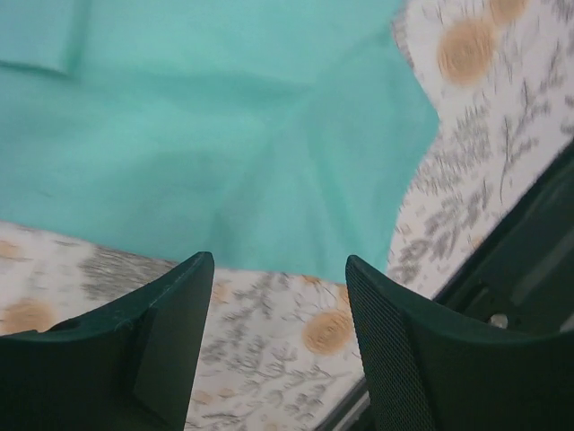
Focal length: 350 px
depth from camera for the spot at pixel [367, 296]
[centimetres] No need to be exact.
around 11 centimetres

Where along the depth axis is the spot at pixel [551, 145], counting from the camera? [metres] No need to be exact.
around 0.26 metres

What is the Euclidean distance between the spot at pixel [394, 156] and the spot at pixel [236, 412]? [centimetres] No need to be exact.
around 23 centimetres

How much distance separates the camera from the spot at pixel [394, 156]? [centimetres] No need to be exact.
around 24 centimetres

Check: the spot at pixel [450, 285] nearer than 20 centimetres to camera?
nope

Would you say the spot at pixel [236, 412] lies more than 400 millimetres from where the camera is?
nope

